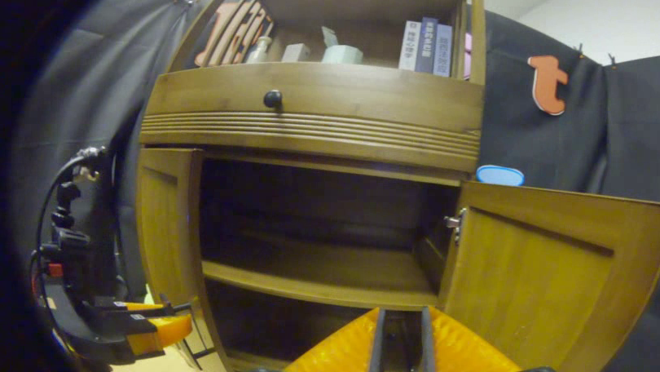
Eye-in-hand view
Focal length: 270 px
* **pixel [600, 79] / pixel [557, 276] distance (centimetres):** 111.5
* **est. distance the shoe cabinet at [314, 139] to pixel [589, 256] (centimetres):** 31.3
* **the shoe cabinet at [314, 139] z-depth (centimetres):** 32.9
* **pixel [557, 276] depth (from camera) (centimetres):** 11.5
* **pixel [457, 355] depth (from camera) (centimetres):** 7.4
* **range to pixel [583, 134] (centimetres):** 56.3
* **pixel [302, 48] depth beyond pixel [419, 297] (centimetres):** 22.9
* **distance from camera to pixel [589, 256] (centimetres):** 9.0
